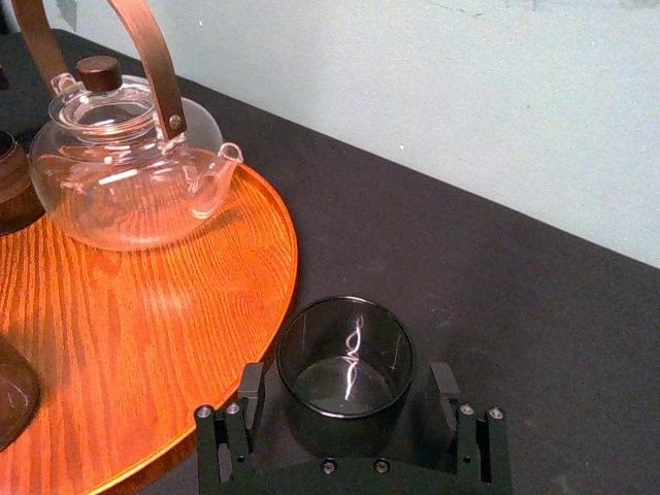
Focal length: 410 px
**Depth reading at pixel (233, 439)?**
14.4 cm

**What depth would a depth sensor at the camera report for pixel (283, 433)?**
22.2 cm

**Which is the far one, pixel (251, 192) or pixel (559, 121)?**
pixel (251, 192)

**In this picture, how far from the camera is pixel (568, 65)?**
29.0 cm

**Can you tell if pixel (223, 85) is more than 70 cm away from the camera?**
nope

